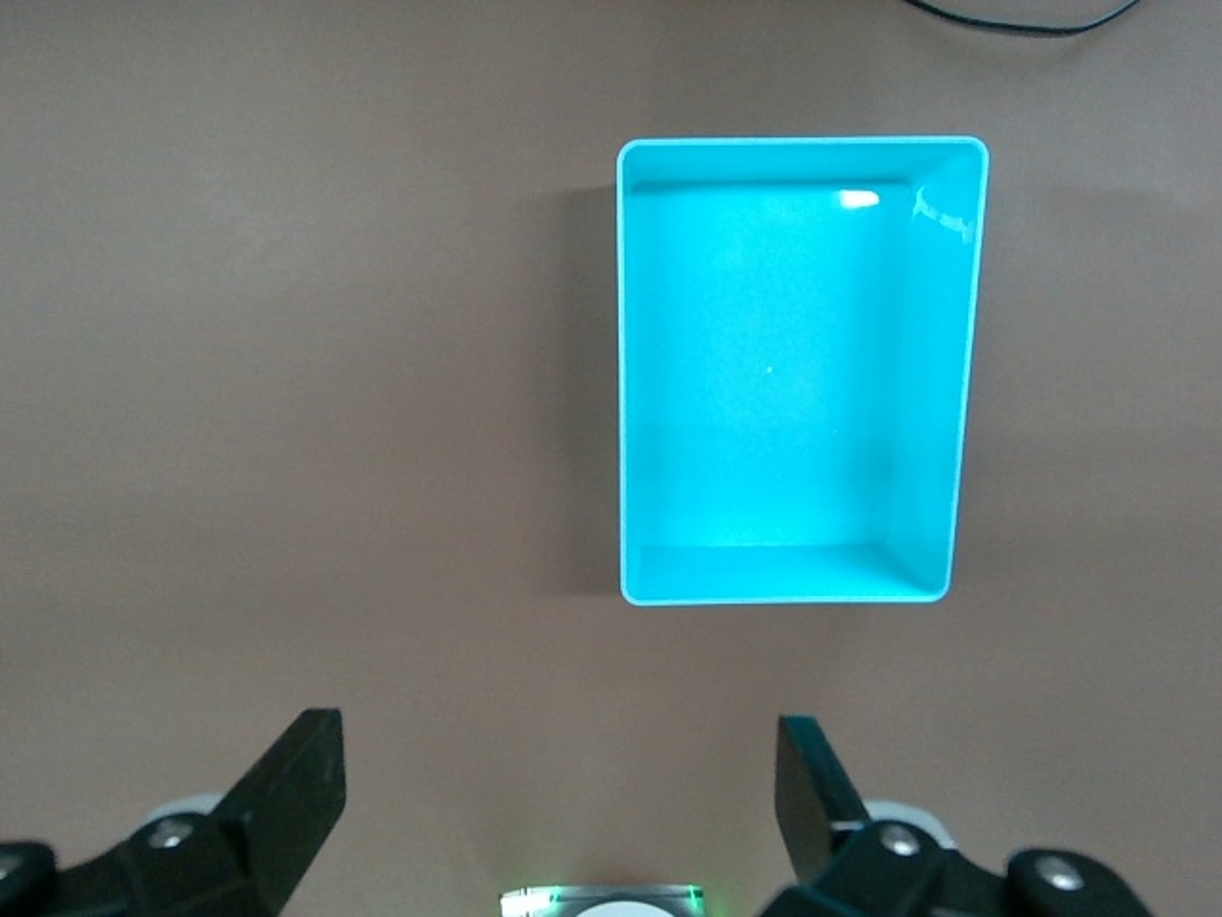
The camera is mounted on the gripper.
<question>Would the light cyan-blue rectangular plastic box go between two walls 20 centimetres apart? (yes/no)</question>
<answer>No</answer>
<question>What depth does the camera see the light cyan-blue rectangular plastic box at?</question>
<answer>58.8 centimetres</answer>
